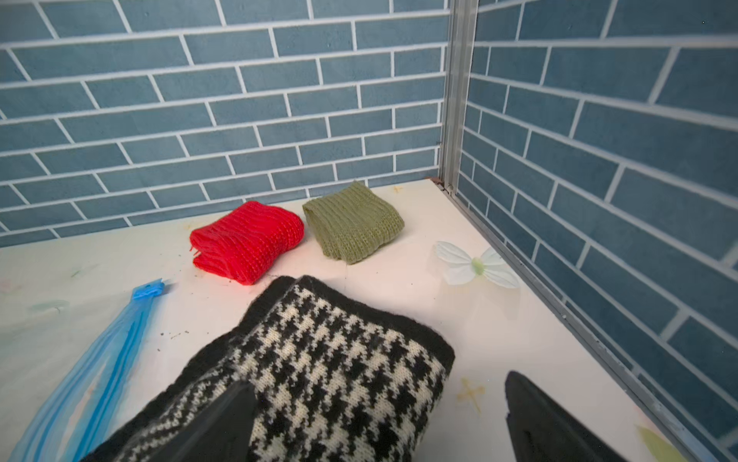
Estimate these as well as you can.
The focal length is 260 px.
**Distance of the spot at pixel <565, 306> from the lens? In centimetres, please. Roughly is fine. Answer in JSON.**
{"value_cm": 33}

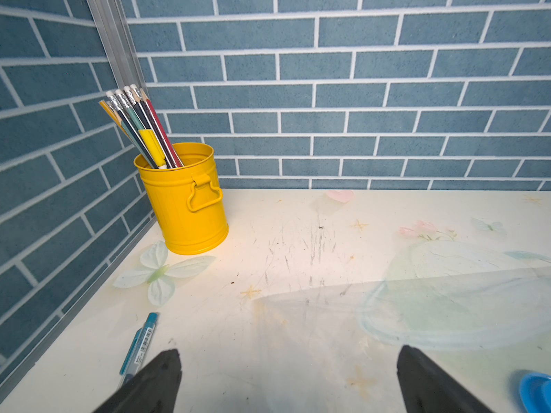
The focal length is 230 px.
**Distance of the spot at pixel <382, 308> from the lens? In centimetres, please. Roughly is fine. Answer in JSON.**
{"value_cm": 25}

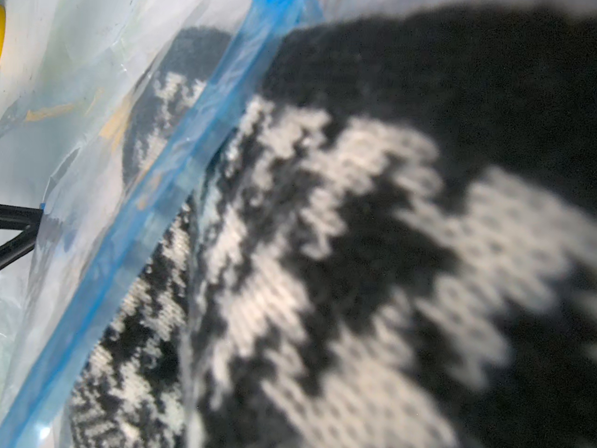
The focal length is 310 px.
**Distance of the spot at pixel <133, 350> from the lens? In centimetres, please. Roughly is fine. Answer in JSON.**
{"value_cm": 10}

